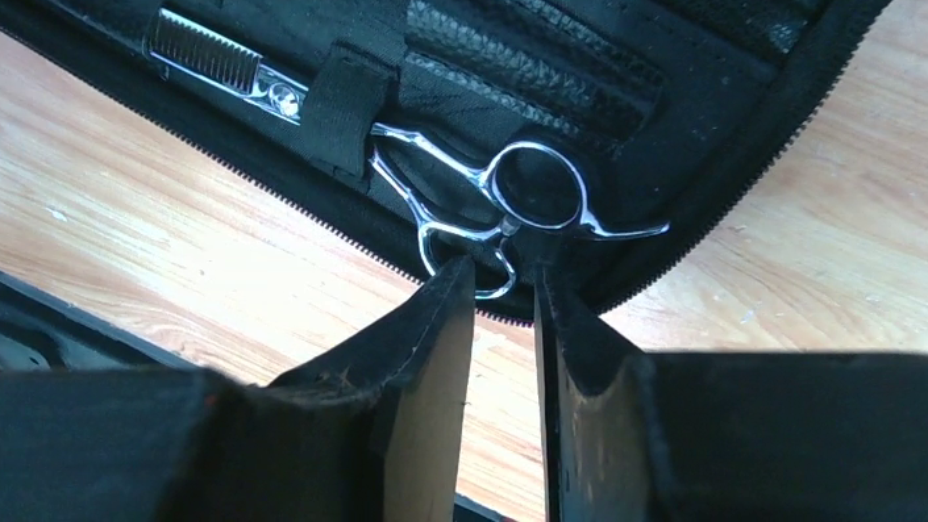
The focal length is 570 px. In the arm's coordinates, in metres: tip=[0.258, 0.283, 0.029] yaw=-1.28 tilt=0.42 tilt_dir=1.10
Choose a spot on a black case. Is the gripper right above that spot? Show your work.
Black case: pixel (633, 25)
Going straight down, the gripper lands at: (505, 264)
Error right in the picture ≈ 0.027 m
Error up in the picture ≈ 0.064 m
Picture right, in the arm's axes = (cos(yaw), sin(yaw)) = (cos(-1.28), sin(-1.28)) = (0.287, -0.958)
Picture up, in the arm's axes = (-sin(yaw), cos(yaw)) = (0.958, 0.287)
Move = error right × picture right + error up × picture up = 0.027 × (0.287, -0.958) + 0.064 × (0.958, 0.287) = (0.069, -0.007) m
Target = tip + move = (0.258, 0.283) + (0.069, -0.007) = (0.327, 0.276) m
Distance to move = √(0.069² + (-0.007)²) = 0.069 m
Lined up (within 0.02 m)? 0.069 ≥ 0.02, so no
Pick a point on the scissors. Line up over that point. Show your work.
Scissors: pixel (578, 225)
Going straight down, the gripper lands at: (505, 264)
Error right in the picture ≈ 0.020 m
Error up in the picture ≈ 0.017 m
Picture right, in the arm's axes = (cos(yaw), sin(yaw)) = (cos(-1.28), sin(-1.28)) = (0.287, -0.958)
Picture up, in the arm's axes = (-sin(yaw), cos(yaw)) = (0.958, 0.287)
Move = error right × picture right + error up × picture up = 0.020 × (0.287, -0.958) + 0.017 × (0.958, 0.287) = (0.022, -0.014) m
Target = tip + move = (0.258, 0.283) + (0.022, -0.014) = (0.280, 0.269) m
Distance to move = √(0.022² + (-0.014)²) = 0.026 m
Lined up before the move (within 0.02 m)? 0.026 ≥ 0.02, so no
